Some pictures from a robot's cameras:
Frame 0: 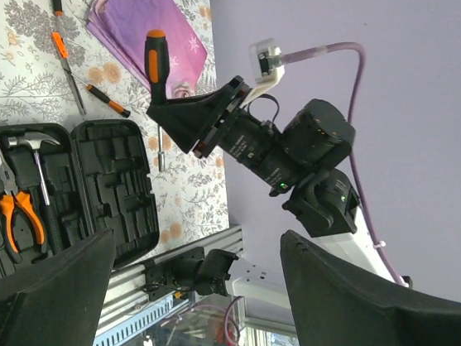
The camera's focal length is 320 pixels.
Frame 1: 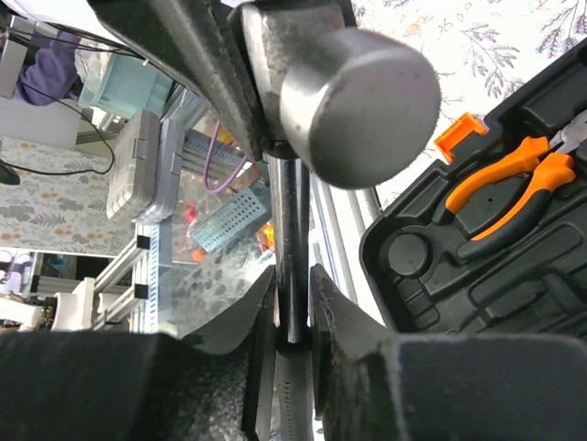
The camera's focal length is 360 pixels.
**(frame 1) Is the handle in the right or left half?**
Right

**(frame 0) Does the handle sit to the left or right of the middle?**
Left

